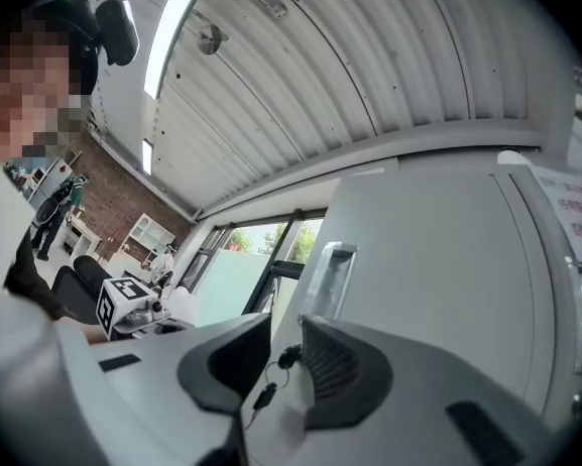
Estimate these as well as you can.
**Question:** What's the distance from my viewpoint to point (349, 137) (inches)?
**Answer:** 43.8 inches or so.

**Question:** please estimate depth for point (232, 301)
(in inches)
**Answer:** It's 59.6 inches away.

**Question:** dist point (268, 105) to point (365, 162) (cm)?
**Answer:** Looks like 95.0 centimetres.

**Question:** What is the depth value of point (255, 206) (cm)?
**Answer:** About 200.5 centimetres from the camera.

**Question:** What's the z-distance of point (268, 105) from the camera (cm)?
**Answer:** Point (268, 105) sits about 111.2 centimetres away.

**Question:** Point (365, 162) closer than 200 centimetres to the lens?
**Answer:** yes

